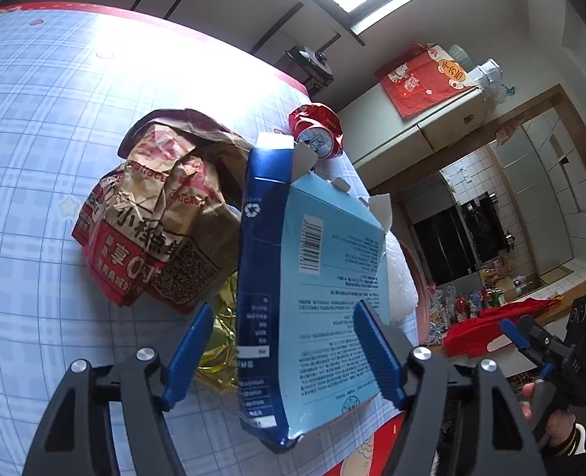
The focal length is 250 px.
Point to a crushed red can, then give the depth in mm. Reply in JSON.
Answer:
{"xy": [317, 132], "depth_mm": 314}

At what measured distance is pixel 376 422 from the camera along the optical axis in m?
0.235

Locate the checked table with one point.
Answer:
(22, 184)

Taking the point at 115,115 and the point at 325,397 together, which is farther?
the point at 115,115

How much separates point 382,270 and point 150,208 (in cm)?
16.8

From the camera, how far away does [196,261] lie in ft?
0.427

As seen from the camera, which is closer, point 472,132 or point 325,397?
point 325,397

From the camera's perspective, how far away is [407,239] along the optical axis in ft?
9.643

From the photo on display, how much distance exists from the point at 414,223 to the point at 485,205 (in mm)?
1159

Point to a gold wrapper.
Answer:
(215,342)

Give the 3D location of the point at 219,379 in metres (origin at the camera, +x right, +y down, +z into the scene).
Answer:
(-0.046, 0.089, 0.133)

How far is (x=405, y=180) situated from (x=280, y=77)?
1796 millimetres

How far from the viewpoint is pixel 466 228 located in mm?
2619

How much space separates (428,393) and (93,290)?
0.570 feet

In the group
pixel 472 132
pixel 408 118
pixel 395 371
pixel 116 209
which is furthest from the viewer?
pixel 472 132

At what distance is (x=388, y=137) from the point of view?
4.557ft

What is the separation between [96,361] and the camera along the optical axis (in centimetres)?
9.8

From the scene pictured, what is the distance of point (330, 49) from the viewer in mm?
1194

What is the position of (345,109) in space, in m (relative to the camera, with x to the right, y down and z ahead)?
(0.380, -0.917, 1.589)

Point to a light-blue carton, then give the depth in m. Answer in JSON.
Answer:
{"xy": [325, 289], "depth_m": 0.140}

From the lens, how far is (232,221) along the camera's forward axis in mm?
137
